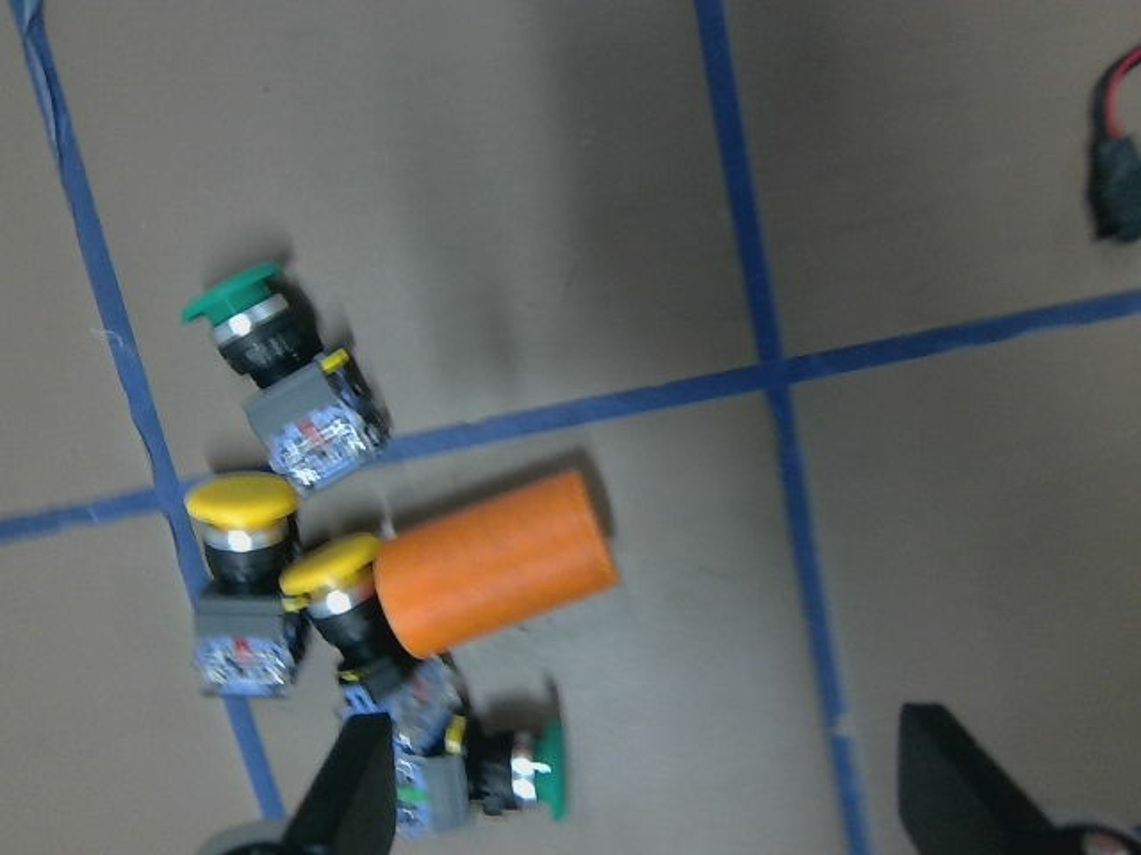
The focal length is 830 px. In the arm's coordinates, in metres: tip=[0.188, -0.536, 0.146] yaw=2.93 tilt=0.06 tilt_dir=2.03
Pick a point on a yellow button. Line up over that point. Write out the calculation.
Yellow button: at (243, 499)
Going straight down, the gripper lands at: (599, 535)
Gap right in the picture ≈ -0.127 m
Gap up in the picture ≈ 0.016 m
Picture right, in the arm's axes = (cos(yaw), sin(yaw)) = (cos(2.93), sin(2.93)) = (-0.978, 0.210)
Picture up, in the arm's axes = (-sin(yaw), cos(yaw)) = (-0.210, -0.978)
Move = gap right × picture right + gap up × picture up = -0.127 × (-0.978, 0.210) + 0.016 × (-0.210, -0.978) = (0.121, -0.042) m
Target = tip + move = (0.188, -0.536) + (0.121, -0.042) = (0.309, -0.578) m
Length of the move = √(0.121² + (-0.042)²) = 0.128 m
Already lined up (within 0.02 m)? 0.128 ≥ 0.02, so no
